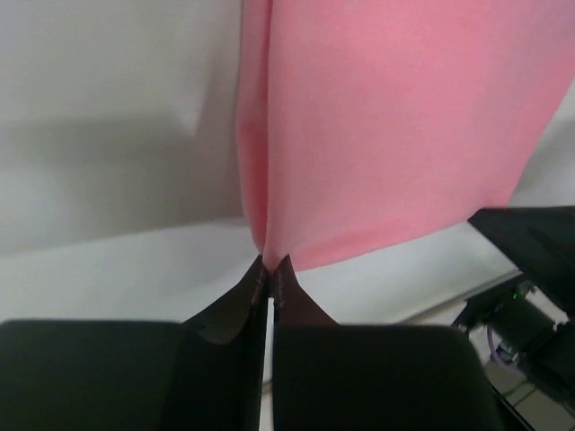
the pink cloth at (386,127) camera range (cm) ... 16.3
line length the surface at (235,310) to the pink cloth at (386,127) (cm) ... 11.6
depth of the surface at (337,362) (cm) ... 3.2
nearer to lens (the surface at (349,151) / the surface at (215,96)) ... surface at (215,96)
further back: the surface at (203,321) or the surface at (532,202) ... surface at (532,202)
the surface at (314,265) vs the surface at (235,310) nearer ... surface at (235,310)
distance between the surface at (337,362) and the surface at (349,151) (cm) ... 13.7
